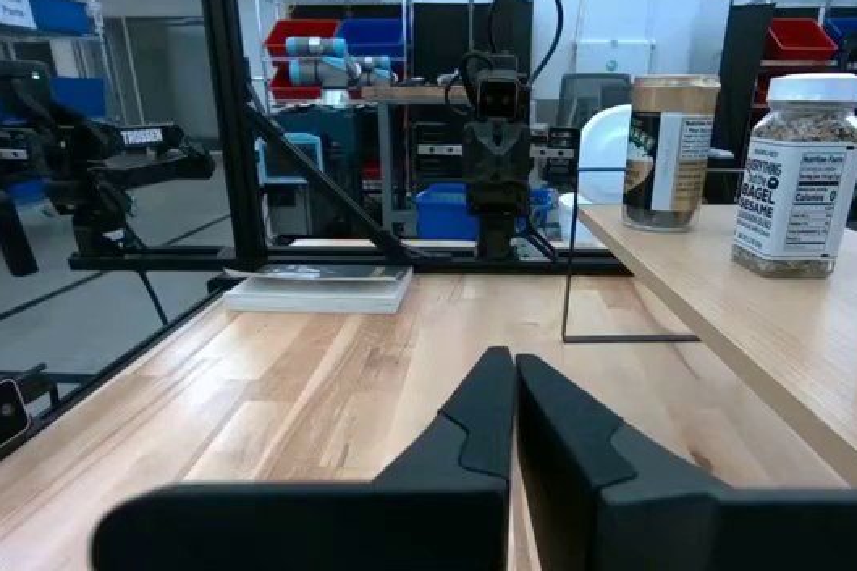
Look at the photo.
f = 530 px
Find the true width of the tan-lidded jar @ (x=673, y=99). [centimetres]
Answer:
6
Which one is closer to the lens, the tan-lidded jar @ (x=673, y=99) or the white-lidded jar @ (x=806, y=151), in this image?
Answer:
white-lidded jar
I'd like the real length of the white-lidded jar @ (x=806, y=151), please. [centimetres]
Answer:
11
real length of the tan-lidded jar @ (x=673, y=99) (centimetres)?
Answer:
11
